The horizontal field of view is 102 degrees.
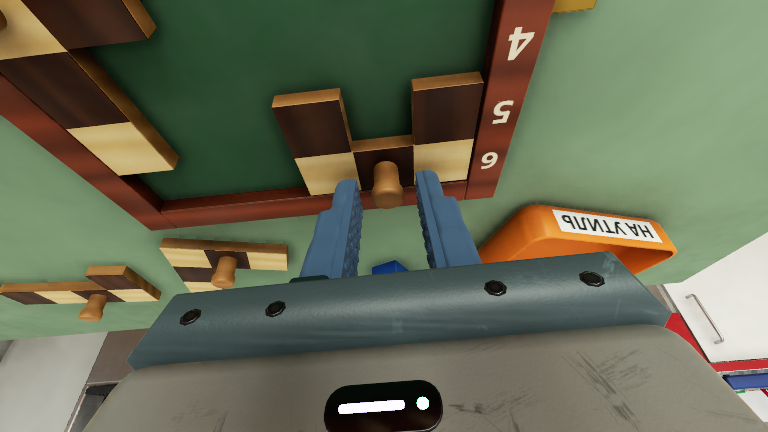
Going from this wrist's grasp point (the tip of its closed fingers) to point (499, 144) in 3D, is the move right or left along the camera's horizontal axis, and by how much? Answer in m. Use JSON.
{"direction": "right", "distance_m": 0.055}

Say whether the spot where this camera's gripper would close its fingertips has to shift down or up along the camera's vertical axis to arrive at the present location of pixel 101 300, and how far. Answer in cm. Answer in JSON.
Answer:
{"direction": "down", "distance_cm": 9.0}

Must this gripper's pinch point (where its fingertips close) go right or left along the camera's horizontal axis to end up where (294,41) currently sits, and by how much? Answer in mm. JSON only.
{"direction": "left", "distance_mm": 36}

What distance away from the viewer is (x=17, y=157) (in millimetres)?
164

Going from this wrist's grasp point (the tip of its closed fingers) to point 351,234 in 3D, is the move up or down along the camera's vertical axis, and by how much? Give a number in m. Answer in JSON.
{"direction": "down", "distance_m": 0.020}

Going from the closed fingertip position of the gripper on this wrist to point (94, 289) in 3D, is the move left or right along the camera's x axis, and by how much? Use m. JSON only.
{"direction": "left", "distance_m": 0.260}

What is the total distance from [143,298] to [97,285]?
37 mm

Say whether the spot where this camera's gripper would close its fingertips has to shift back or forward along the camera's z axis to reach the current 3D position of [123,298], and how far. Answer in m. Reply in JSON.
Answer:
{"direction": "forward", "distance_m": 0.133}

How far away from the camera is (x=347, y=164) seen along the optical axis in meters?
0.16

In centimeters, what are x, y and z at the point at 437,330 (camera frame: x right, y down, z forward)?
(1.1, 2.3, 6.2)

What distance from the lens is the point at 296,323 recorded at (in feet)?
0.23

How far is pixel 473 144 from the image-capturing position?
0.16 meters

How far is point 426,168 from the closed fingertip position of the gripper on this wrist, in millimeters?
24

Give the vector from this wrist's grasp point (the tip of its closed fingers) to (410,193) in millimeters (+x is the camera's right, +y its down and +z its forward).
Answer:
(13, -1, 20)

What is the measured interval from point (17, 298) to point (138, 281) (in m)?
0.12

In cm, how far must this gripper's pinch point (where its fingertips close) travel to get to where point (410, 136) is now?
3.0

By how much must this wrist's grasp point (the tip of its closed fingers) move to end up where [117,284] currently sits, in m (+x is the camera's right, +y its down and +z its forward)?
(-0.233, 0.072, 0.109)

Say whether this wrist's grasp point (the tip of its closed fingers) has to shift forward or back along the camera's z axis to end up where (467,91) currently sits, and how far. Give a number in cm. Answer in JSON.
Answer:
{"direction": "back", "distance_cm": 3.3}

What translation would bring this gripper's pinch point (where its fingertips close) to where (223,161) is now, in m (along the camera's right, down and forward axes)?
(-0.087, -0.016, 0.003)

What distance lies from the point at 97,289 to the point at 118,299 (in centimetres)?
2.3
